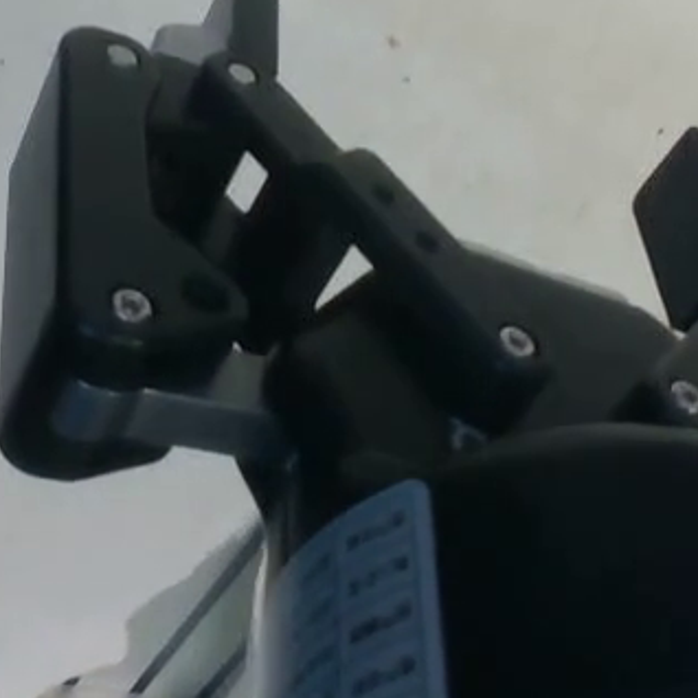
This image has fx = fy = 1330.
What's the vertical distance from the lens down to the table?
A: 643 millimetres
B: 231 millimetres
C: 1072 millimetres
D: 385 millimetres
D: 385 millimetres
